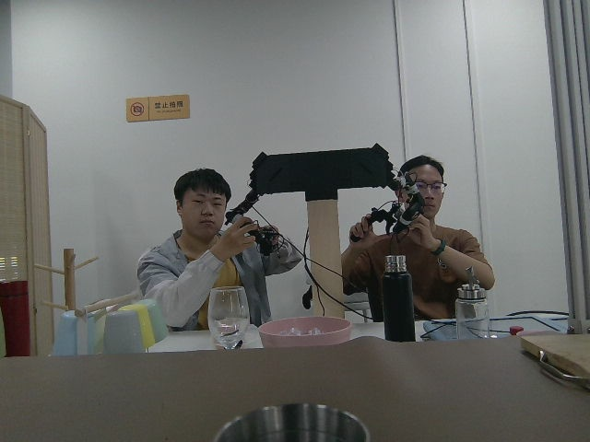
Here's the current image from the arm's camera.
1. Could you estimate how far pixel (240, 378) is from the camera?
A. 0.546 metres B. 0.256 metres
A.
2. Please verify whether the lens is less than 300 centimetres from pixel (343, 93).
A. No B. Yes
B.
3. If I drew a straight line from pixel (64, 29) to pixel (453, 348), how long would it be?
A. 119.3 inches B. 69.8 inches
A.
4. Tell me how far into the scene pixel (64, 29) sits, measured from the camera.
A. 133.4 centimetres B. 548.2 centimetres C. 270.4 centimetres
C.
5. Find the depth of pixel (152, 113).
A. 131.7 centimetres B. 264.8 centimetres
B.
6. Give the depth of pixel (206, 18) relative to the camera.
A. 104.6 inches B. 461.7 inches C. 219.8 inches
A.
